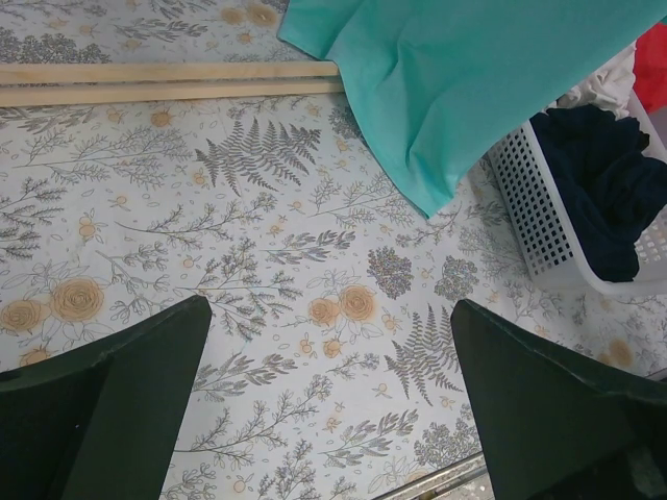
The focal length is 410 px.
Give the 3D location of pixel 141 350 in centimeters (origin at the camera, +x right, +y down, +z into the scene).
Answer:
(-4.8, 2.3, 9.9)

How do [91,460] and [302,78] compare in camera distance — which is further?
[302,78]

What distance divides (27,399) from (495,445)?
4.31 inches

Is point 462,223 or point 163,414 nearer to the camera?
point 163,414

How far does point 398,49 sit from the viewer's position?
0.513 meters

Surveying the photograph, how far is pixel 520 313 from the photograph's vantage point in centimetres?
51.0

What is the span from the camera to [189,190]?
418 mm

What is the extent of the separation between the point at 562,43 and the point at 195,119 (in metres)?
0.366

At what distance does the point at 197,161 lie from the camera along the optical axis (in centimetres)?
43.3

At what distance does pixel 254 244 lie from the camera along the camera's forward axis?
421 mm

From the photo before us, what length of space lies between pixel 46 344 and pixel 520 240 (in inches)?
21.11

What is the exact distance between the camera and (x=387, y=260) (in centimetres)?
47.0

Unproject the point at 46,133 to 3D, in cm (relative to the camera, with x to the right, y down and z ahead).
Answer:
(-28.2, -11.8, 38.9)

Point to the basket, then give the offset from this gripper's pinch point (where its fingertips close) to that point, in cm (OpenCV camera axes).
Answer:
(532, 201), offset (24.8, -8.6, 35.3)

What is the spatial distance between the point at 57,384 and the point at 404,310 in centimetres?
40.5

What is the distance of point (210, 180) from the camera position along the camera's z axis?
0.430 m

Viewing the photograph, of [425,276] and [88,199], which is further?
[425,276]

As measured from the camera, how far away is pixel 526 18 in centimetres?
36.1
